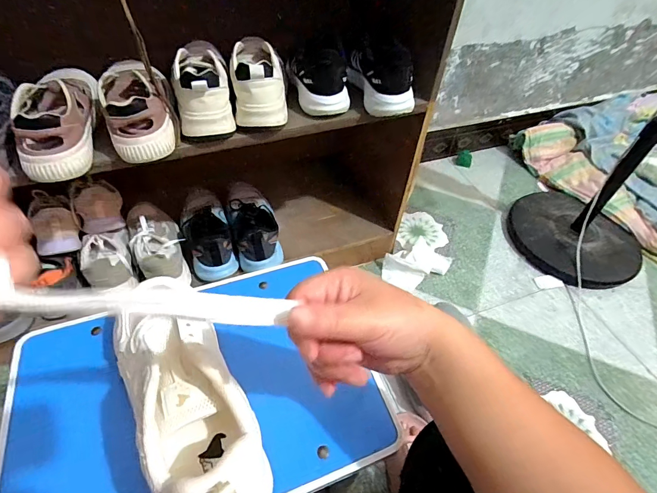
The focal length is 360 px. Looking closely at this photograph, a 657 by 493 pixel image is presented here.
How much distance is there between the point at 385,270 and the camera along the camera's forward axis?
1024 millimetres

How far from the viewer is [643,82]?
1.53 metres

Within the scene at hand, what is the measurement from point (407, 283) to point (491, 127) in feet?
2.54

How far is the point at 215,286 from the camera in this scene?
1.401 ft

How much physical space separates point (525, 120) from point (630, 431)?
1.09 meters

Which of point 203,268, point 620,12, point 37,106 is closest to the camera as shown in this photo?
point 37,106

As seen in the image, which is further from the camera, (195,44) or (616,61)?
(616,61)

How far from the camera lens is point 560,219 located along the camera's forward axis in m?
1.09

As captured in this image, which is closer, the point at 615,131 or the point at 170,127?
the point at 170,127

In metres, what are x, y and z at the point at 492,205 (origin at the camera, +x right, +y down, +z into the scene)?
(0.549, -0.137, 1.221)

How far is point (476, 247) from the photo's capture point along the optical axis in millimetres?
1099

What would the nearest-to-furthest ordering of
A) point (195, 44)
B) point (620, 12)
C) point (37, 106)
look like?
point (37, 106)
point (195, 44)
point (620, 12)

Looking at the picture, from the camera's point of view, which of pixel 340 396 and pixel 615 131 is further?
pixel 615 131

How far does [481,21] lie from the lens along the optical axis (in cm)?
104.8

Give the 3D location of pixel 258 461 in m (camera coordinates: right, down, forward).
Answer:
(-0.053, 0.163, 0.277)

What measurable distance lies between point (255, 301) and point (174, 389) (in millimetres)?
155

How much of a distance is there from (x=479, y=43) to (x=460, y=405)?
1168 mm

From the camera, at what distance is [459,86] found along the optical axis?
118.2 cm

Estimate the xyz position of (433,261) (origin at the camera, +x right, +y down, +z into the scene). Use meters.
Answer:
(0.296, 0.043, 1.028)

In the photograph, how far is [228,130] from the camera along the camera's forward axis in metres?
0.58

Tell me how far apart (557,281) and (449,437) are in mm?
937

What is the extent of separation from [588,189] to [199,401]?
1.34m

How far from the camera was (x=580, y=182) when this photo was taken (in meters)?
1.25
